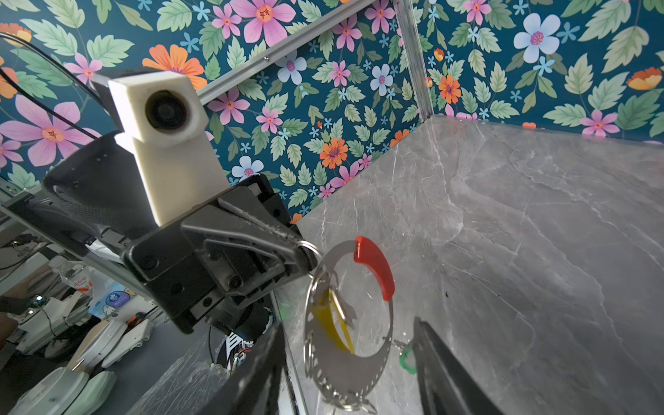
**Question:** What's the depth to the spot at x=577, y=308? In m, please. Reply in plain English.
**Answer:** The z-distance from the camera to the spot at x=577, y=308 is 0.300 metres.

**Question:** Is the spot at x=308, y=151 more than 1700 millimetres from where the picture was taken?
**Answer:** No.

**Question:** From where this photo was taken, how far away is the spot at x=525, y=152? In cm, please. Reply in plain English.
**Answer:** Measured from the camera, the spot at x=525, y=152 is 52.1 centimetres away.

